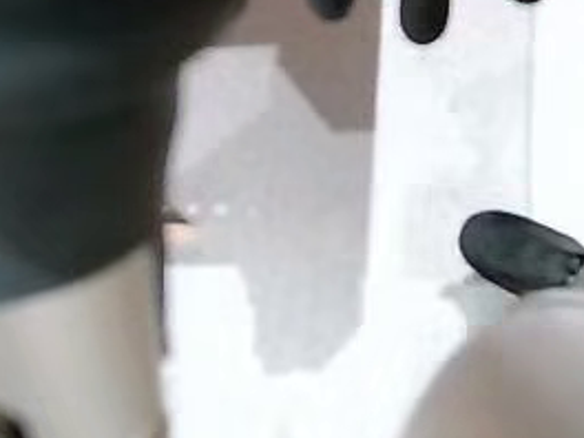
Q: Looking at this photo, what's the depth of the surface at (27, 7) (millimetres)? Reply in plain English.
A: About 73 millimeters from the camera.
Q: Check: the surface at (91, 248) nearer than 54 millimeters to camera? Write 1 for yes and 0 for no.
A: 0
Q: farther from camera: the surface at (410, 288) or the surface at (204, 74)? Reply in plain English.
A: That's the surface at (204, 74).
